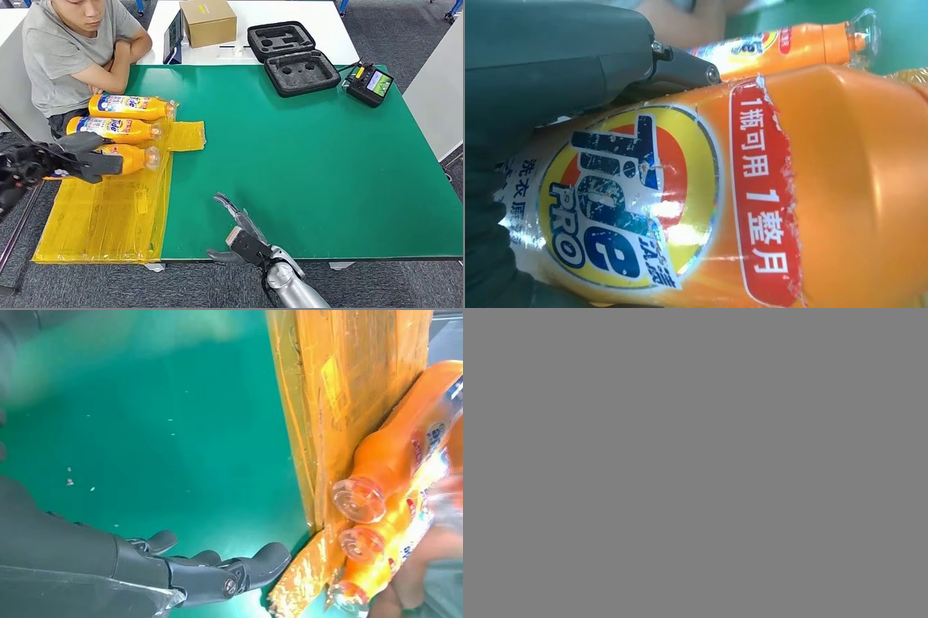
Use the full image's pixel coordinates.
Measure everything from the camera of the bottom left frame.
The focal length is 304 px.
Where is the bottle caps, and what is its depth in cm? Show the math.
Pixel: (360, 500)
Edge pixels: (333, 499), (384, 499)
Apparent span = 384 - 333 = 51 px
Real span: about 6.0 cm
Distance = focal length * real span / apparent span = 304 * 6.0 / 51 = 35.8 cm
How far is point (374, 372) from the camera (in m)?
0.367
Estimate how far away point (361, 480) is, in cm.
36.9
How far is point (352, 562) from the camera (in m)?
0.487
